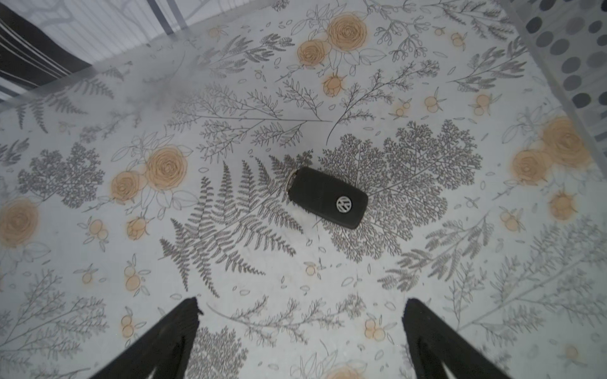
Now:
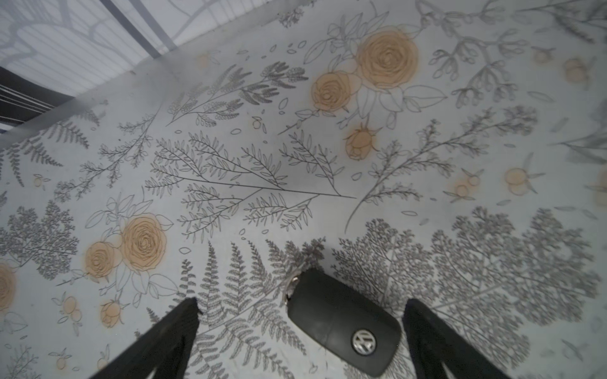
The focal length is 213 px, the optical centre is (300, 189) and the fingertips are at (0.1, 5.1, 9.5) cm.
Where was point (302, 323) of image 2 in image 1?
[300, 200]
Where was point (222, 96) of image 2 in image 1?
[231, 57]
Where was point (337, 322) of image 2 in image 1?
[325, 193]
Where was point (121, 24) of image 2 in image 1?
[148, 3]
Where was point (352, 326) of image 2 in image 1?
[336, 194]
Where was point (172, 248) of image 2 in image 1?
[192, 169]
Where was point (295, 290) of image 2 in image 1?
[293, 181]
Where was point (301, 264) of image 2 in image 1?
[296, 169]
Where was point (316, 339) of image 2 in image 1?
[310, 210]
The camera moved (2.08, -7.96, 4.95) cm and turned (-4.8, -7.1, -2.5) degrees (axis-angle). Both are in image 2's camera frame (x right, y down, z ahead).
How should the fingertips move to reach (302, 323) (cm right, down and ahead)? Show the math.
Match in image 1: (300, 200)
Lens distortion: small
Without the rotation = (300, 200) rotated by (4.8, 7.1, 2.5) degrees = (326, 183)
Parallax in y = 183 - 323 = -140 px
Pixels from centre = 183 - 189 = -6 px
Depth = (focal length * move down - pixels from centre * move ahead) / parallax = (213 * (-7.96) - (-6) * 4.95) / (-140) = (-1695.48 - (-29.7)) / (-140) = -1665.78 / (-140) = 11.9 cm
Right of the camera ~ 0.1 cm
Down from the camera ~ 7.0 cm
Offset = (right, down, depth) - fingertips = (0.1, 7.0, 11.9) - (0.1, 5.1, 9.5) = (0.0, 1.9, 2.4) cm
If I closed now, would that point be between the fingertips? no
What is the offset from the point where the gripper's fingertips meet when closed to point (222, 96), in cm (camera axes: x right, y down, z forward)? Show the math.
Match in image 1: (231, 57)
Lens distortion: small, but non-square pixels can throw off triangulation
Estimated depth ~ 16.1 cm
Right of the camera ~ -5.9 cm
Down from the camera ~ -6.6 cm
Offset = (right, down, depth) - fingertips = (-5.9, -6.6, 16.1) - (0.1, 5.1, 9.5) = (-6.0, -11.7, 6.6) cm
If I closed now, would that point be between the fingertips? no
